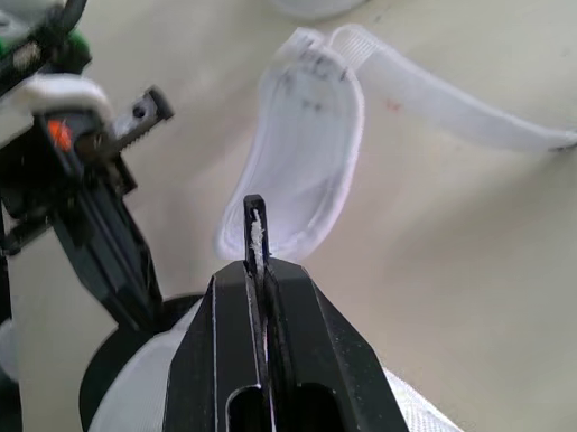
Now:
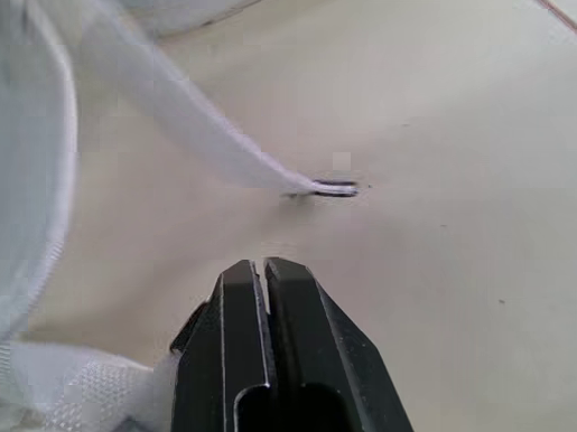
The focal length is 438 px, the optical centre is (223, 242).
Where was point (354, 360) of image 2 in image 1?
on the gripper
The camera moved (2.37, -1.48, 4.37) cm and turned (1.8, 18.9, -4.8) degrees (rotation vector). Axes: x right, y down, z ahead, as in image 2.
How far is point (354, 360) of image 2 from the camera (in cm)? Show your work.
Same point in image 1: it moves with the camera, so can't triangulate
Depth: about 6.4 cm
